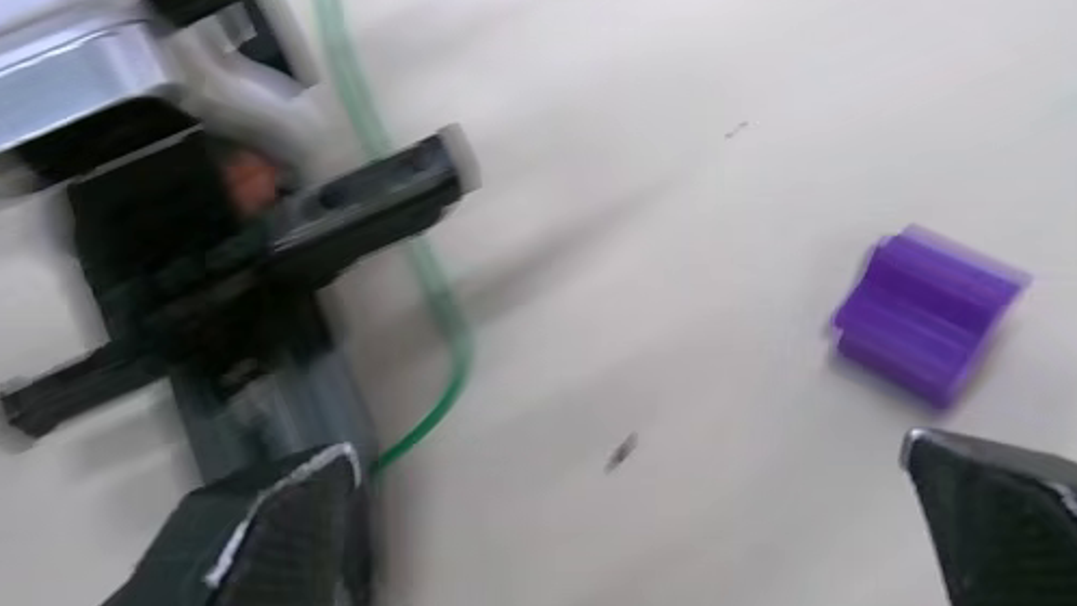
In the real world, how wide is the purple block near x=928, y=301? around 1.1 in
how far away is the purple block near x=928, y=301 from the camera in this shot around 7.1 in
